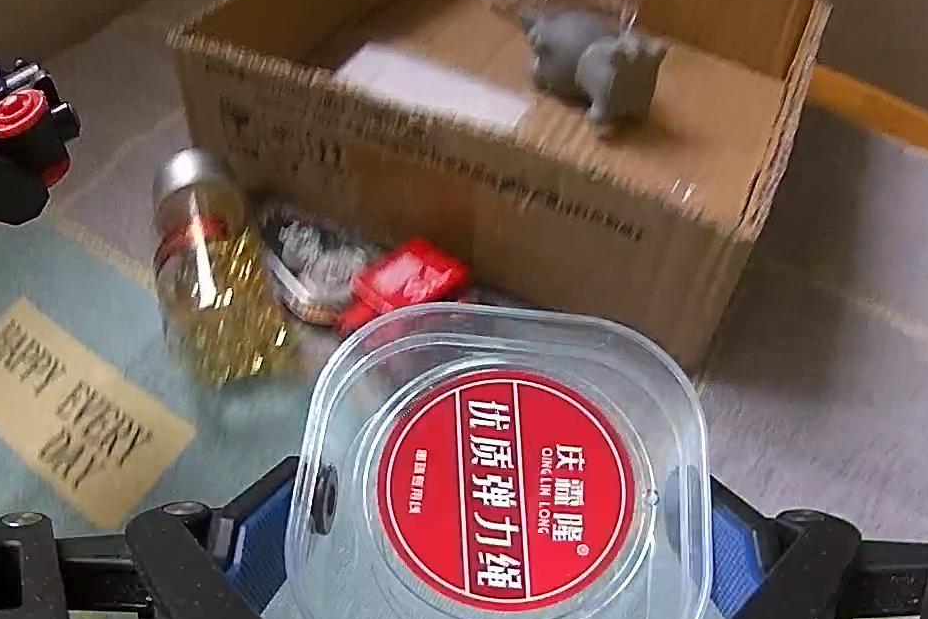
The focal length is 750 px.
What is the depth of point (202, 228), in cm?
26.0
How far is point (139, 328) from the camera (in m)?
0.28
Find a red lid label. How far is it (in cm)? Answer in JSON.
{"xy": [502, 481], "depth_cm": 11.2}
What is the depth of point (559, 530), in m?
0.11
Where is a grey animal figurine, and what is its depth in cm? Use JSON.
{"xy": [585, 61], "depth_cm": 33.9}
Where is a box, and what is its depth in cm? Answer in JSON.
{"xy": [635, 228], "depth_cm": 24.6}
